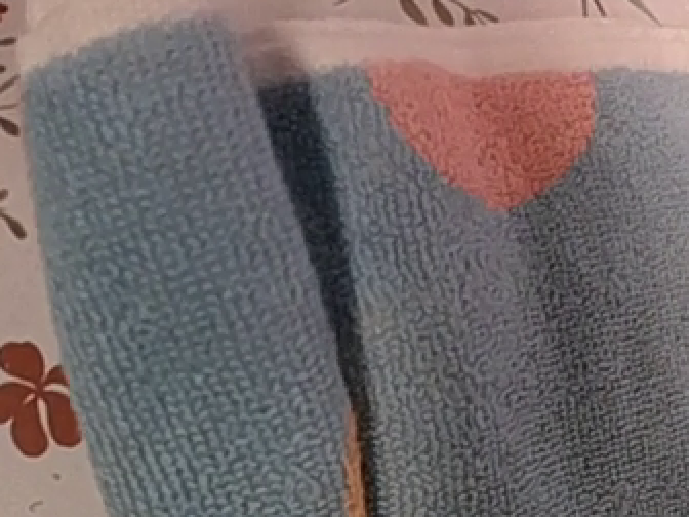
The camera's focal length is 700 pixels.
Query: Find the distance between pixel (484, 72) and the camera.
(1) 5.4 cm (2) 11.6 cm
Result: 2
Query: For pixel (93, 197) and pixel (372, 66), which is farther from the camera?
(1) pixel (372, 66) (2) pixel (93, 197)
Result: 1
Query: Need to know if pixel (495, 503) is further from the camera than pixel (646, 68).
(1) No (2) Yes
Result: 1
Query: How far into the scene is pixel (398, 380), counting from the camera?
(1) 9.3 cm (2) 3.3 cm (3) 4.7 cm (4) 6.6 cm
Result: 1
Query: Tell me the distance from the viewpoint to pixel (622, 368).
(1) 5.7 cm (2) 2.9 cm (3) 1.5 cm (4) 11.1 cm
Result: 4
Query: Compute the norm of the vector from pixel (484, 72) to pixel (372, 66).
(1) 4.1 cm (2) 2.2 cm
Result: 2
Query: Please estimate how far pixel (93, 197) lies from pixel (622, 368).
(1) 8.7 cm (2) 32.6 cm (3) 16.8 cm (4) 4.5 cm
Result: 1
